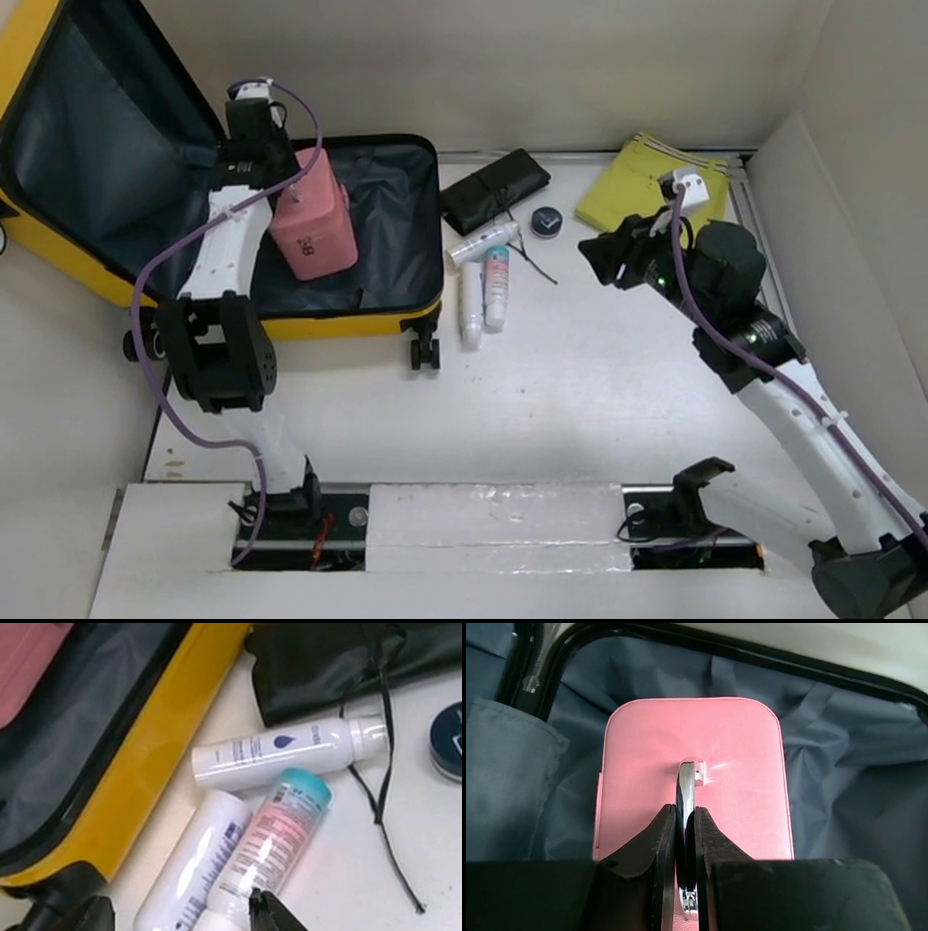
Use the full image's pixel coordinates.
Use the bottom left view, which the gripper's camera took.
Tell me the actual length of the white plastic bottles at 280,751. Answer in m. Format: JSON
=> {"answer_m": 0.16}
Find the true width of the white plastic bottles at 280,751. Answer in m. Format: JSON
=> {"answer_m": 0.03}
